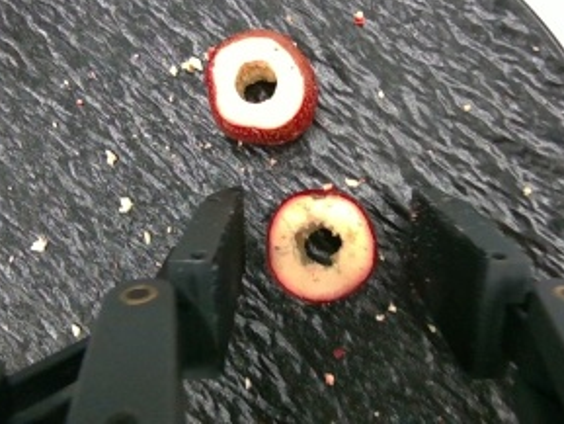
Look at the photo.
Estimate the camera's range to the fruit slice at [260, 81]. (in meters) 0.115m
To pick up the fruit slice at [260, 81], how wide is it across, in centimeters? 2.7cm
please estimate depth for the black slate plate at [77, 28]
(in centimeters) 12.6cm
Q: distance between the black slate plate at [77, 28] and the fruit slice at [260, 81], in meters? 0.060m
